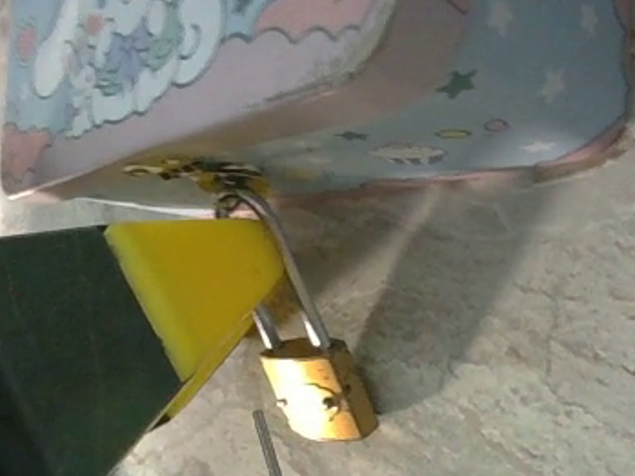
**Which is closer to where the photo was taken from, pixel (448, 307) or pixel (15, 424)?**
In the depth comparison of pixel (448, 307) and pixel (15, 424), the closer one is pixel (15, 424).

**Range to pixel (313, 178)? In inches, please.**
The scene depth at pixel (313, 178) is 7.3 inches.

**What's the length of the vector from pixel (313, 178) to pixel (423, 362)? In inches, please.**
The distance separating pixel (313, 178) and pixel (423, 362) is roughly 2.2 inches.

